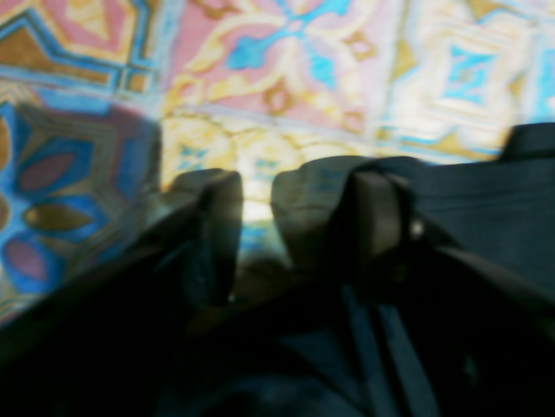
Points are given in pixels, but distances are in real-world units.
Question: Measure how far the spot at (448,91) and the spot at (508,288) are from each other.
Answer: roughly 12.0 cm

Question: Is the distance from the camera to the spot at (28,106) greater than the distance to the spot at (448,91)? True or false?
Answer: false

Question: Please tell me the depth of the spot at (233,111) as seen from the camera.
Answer: roughly 12.6 cm

